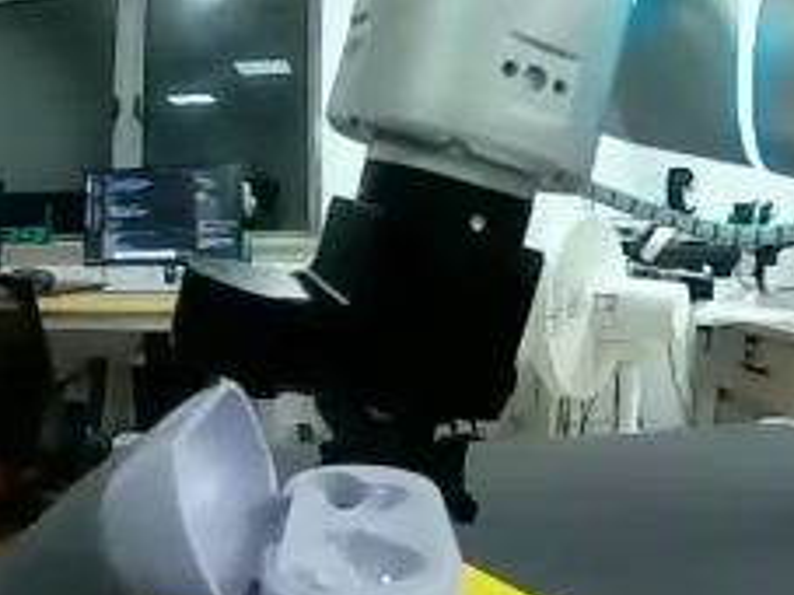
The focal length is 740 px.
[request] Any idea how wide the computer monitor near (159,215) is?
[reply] 30.4 centimetres
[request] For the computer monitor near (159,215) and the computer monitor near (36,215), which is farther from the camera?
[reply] the computer monitor near (36,215)
